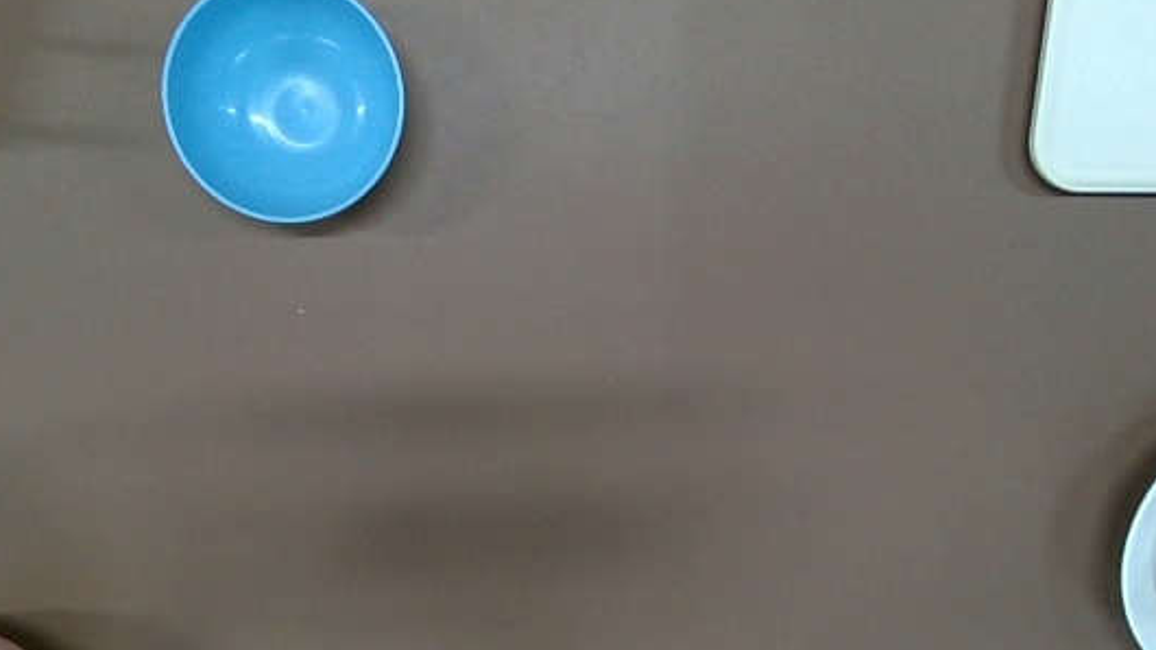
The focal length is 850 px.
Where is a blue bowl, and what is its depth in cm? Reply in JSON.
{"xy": [282, 70], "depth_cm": 49.5}
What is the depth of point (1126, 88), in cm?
51.4
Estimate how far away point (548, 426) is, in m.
0.558
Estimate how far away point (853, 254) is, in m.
0.536
